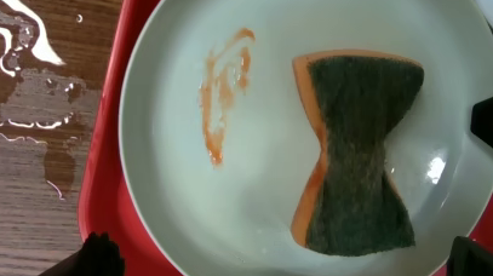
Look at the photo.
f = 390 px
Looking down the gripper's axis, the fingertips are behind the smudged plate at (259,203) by 88 millimetres.
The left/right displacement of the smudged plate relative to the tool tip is 12 millimetres to the left.
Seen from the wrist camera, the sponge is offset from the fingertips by 31 millimetres to the right.
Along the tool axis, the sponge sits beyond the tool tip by 71 millimetres.
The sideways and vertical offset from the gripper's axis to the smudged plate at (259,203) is 12 millimetres to the left and 52 millimetres down.
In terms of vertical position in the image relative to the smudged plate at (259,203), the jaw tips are further down.
